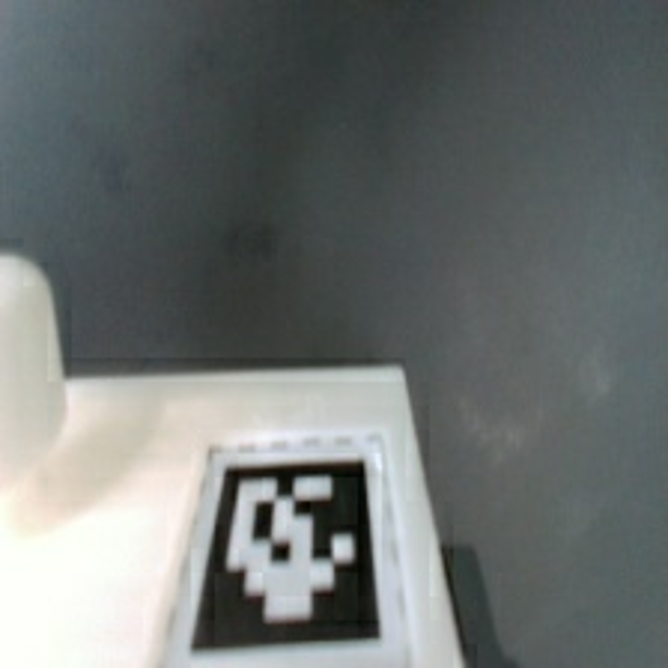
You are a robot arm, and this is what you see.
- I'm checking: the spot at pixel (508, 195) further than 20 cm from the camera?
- no
